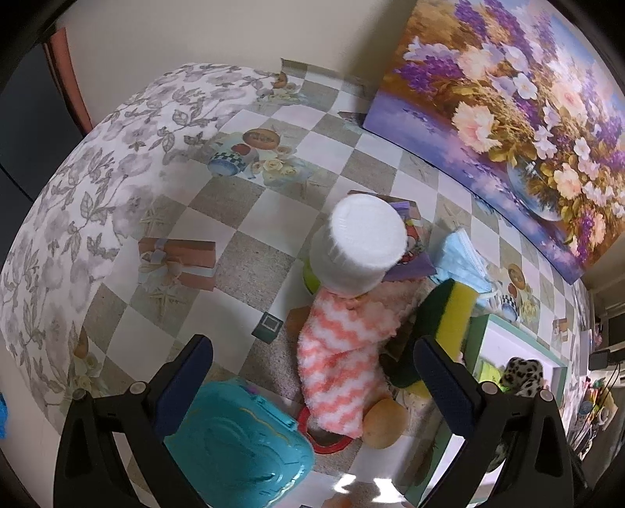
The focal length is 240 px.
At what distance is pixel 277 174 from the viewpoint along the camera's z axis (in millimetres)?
261

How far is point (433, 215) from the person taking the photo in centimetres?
27.7

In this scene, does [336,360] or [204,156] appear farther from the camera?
[204,156]

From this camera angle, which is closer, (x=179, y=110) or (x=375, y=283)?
(x=375, y=283)

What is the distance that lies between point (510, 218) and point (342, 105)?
0.348 m

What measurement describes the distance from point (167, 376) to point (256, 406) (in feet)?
0.189

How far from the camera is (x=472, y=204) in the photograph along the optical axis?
0.991 ft

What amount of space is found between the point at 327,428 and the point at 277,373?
6.4cm

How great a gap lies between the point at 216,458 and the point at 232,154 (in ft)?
0.994

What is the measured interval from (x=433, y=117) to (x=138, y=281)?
421 millimetres

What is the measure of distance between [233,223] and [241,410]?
0.590 ft

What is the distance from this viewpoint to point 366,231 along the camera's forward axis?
0.439 ft

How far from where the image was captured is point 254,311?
0.679 feet

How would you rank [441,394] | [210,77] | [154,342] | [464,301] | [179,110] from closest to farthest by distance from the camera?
[441,394] → [464,301] → [154,342] → [179,110] → [210,77]

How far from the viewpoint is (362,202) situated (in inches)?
5.52

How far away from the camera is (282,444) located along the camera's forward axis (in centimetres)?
10.2

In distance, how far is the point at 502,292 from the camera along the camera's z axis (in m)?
0.258

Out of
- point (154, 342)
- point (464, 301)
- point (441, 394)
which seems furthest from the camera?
point (154, 342)

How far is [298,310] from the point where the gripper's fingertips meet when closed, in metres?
0.084

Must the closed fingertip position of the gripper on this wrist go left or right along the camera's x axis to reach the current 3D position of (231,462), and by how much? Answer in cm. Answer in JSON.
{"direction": "left", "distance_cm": 4.2}

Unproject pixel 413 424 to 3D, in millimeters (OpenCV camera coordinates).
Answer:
(103, 159, 189)

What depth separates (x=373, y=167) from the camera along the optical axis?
289mm

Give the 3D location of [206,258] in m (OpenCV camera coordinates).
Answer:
(-0.101, -0.009, 0.216)

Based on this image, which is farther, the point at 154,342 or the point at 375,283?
the point at 154,342

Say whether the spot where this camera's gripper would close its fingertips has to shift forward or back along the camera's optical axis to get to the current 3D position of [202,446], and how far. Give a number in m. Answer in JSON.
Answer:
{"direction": "back", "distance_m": 0.039}

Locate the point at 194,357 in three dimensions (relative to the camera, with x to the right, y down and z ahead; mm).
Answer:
(-50, 38, 90)

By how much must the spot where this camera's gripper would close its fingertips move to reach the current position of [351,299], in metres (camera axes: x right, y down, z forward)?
(0.029, -0.012, 0.043)
